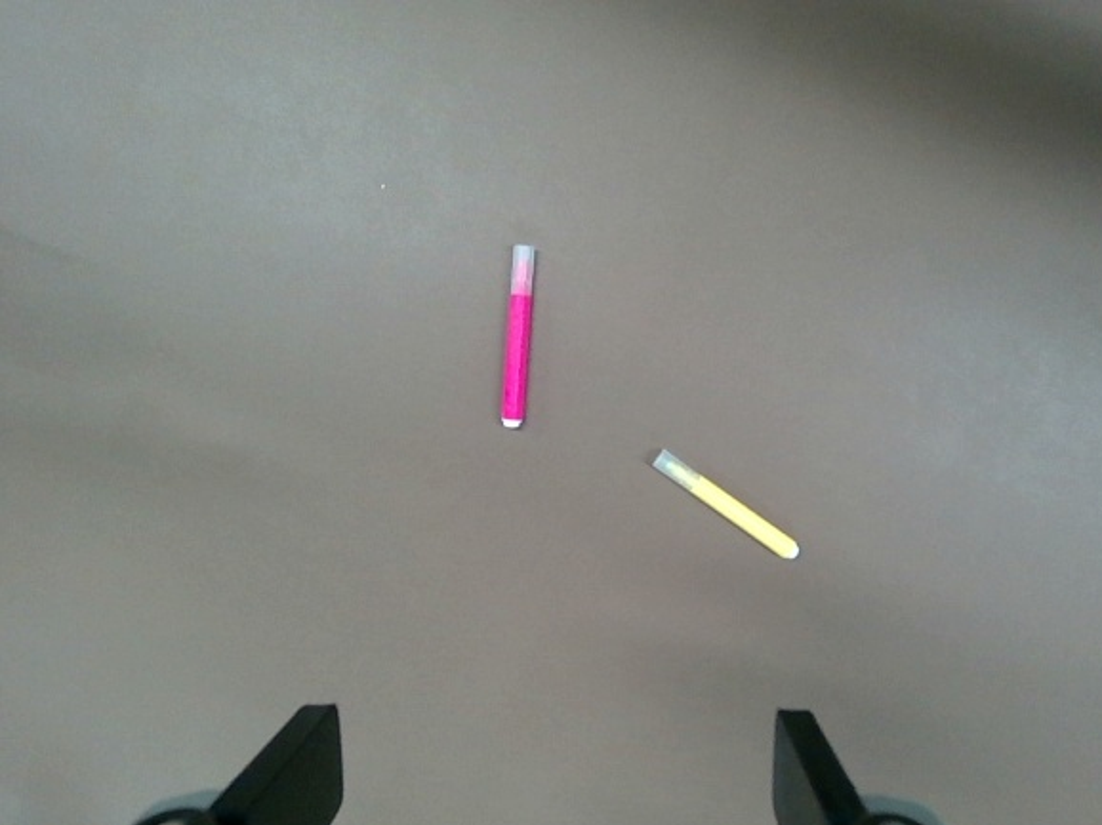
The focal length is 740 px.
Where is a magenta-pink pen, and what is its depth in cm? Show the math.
Location: (523, 256)
Edge pixels: (512, 428), (523, 247)
Apparent size = √((523 - 512)² + (428 - 247)²) = 181 px
True size ≈ 13.3 cm
Distance from the camera = focal length × true size / apparent size = 740 × 13.3 / 181 = 54.4 cm
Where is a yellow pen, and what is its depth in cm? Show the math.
Location: (696, 484)
Edge pixels: (658, 458), (796, 554)
Apparent size = √((796 - 658)² + (554 - 458)²) = 168 px
True size ≈ 13.1 cm
Distance from the camera = focal length × true size / apparent size = 740 × 13.1 / 168 = 57.7 cm
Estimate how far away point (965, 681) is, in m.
0.594
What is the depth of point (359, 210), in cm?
53.6
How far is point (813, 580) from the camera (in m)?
0.581
